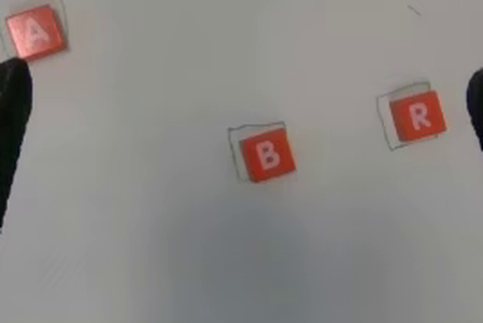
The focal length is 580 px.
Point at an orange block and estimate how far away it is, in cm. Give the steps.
Location: (269, 157)
Opposite edges: (261, 133), (275, 178)
Size in the image = sqrt((275 - 261)**2 + (178 - 133)**2) = 47 px
Physical size ~ 3.1 cm
Distance = focal length * physical size / size in the image = 580 * 3.1 / 47 = 38.3 cm
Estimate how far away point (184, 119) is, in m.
0.397
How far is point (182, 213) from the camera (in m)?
0.393
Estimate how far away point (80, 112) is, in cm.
38.9
